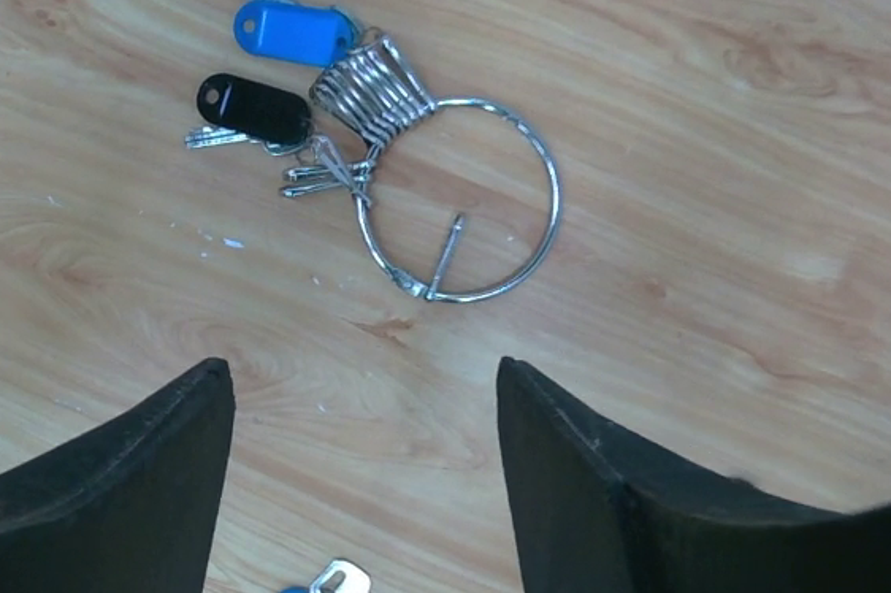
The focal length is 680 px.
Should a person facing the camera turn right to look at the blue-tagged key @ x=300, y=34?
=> yes
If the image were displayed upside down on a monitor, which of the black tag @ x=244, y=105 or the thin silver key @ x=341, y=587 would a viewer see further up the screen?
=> the thin silver key
